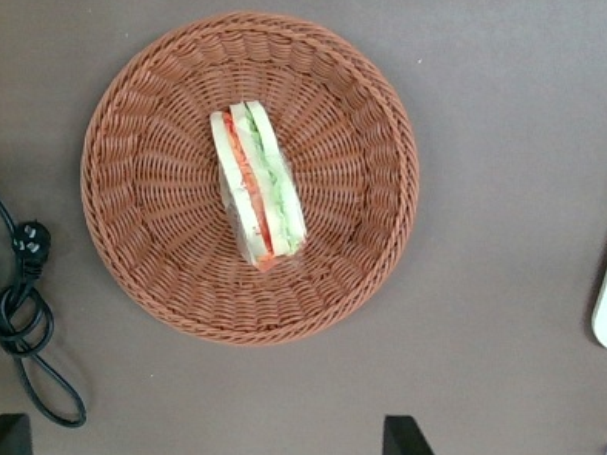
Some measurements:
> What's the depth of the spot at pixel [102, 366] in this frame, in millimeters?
610
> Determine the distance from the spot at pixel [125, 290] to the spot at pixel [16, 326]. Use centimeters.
14.9
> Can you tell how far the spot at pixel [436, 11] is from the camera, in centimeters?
54.4
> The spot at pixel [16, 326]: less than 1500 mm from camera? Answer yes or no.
Yes
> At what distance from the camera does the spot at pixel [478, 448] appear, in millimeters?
660
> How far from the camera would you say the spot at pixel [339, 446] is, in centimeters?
65.1
